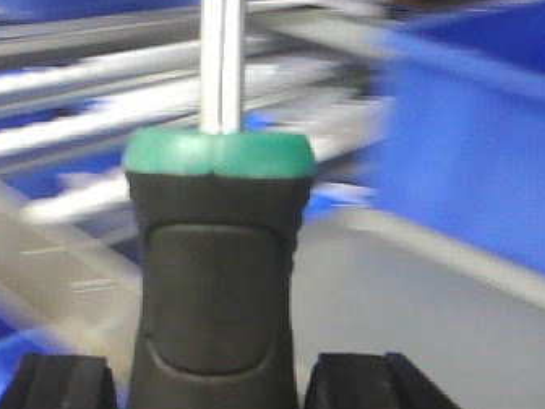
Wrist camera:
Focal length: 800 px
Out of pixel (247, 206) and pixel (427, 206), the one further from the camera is pixel (427, 206).
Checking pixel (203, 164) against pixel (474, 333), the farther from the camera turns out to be pixel (474, 333).
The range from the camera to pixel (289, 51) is 1.286 m.
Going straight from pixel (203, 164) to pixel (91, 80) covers 0.947 m.
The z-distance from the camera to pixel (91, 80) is 1.004 m.
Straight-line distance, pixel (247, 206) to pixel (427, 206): 0.609 m.
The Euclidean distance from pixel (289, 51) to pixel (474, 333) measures 0.800 m.
